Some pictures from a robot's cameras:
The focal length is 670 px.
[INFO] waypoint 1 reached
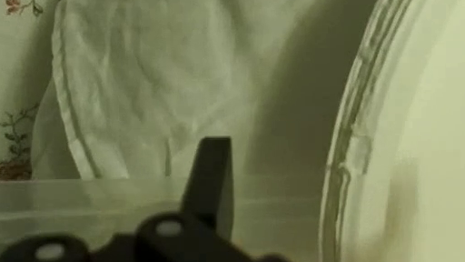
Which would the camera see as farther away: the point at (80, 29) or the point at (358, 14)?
the point at (80, 29)

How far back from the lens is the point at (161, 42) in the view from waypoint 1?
25.3 centimetres

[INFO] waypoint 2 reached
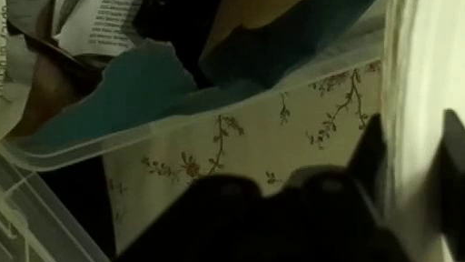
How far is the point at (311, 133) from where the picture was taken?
65.1 centimetres

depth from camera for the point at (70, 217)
47.1 centimetres

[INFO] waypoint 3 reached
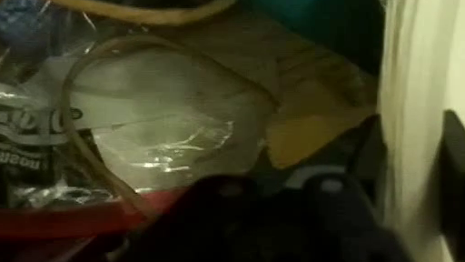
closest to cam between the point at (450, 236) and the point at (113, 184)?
the point at (450, 236)

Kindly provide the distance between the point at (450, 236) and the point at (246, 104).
17.2 centimetres

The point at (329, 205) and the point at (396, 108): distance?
4.0 centimetres

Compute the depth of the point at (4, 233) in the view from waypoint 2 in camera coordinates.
50.0 centimetres

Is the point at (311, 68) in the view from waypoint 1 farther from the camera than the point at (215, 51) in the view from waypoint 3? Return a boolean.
false

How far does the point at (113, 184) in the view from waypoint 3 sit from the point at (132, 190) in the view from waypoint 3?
0.9 centimetres

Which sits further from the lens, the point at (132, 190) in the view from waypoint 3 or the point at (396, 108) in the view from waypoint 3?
the point at (132, 190) in the view from waypoint 3

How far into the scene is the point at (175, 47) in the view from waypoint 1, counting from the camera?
24.8 centimetres

